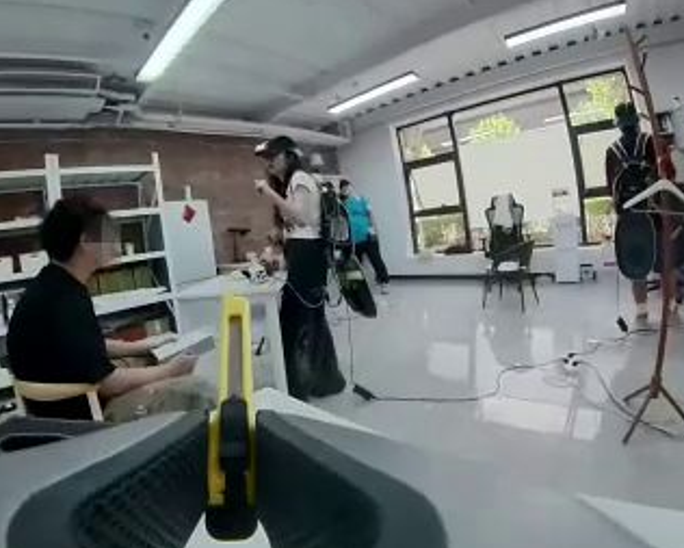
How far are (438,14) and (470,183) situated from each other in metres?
2.484

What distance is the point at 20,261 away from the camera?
1.729 meters

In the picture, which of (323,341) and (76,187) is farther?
(76,187)

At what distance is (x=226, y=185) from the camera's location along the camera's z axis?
12.723 ft

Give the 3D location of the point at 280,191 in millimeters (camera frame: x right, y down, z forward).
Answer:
(-337, -470, 1811)

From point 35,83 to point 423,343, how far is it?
3872 millimetres

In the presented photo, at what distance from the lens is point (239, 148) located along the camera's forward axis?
13.268 feet

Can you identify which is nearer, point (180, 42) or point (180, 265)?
point (180, 42)

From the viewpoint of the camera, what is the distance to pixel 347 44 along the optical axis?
2.944 metres

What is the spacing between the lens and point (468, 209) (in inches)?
188.60

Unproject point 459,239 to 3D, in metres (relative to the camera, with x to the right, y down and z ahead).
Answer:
(1.735, -0.489, 4.915)

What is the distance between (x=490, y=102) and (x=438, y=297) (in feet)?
9.098

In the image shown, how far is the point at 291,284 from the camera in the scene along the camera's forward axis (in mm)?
1736

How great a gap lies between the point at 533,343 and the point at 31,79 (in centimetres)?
449.4

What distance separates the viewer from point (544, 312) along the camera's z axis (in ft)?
10.035

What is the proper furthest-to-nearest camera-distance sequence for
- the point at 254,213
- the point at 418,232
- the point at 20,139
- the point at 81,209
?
1. the point at 418,232
2. the point at 254,213
3. the point at 20,139
4. the point at 81,209

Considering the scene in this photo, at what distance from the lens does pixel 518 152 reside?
168.35 inches
